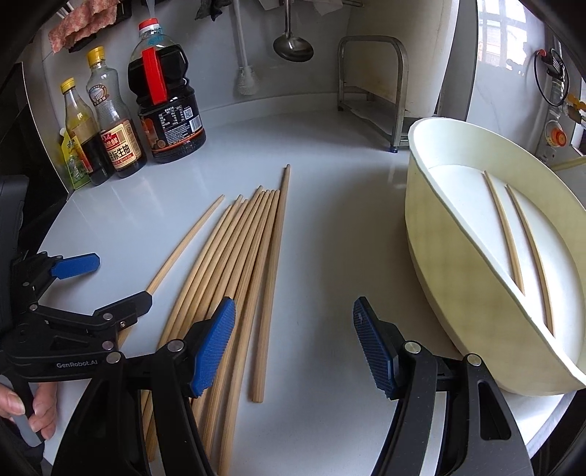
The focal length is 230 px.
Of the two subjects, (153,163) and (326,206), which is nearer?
(326,206)

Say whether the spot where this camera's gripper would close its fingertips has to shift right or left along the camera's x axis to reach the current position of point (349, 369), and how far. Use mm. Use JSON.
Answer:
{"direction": "right", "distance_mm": 31}

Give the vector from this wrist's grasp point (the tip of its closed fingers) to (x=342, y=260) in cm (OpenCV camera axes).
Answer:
(3.5, -2.9, 3.7)

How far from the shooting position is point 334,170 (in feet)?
0.807

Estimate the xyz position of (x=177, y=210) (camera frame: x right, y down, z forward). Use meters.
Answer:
(-0.128, -0.044, 0.223)

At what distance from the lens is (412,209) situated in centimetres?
13.3

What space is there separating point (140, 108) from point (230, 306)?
1.160ft

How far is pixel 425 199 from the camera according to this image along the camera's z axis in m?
0.104

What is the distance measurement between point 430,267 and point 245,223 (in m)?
0.150

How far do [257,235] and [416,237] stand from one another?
121mm

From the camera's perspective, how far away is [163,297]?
15.4 cm

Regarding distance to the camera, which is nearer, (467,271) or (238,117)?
(467,271)

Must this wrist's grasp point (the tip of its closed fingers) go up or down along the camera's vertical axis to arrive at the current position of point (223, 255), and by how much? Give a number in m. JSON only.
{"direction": "up", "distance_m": 0.032}

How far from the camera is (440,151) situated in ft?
0.628

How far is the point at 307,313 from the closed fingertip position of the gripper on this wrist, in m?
0.015

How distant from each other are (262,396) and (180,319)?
0.076m

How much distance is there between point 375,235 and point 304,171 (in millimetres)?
118

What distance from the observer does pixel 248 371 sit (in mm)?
119

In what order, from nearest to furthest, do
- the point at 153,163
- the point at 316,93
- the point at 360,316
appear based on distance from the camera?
the point at 360,316 → the point at 153,163 → the point at 316,93

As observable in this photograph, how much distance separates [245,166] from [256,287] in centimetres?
17.9

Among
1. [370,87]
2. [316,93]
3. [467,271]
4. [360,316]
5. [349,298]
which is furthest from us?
[316,93]

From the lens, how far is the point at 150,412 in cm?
9.3

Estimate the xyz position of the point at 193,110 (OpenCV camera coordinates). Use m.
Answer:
(-0.161, -0.223, 0.282)

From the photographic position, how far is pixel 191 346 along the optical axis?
0.251 ft

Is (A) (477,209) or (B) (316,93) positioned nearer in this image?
(A) (477,209)

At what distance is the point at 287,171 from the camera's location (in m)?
0.244

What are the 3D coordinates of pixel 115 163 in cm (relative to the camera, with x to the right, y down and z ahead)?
(-31.2, -15.1, 28.1)
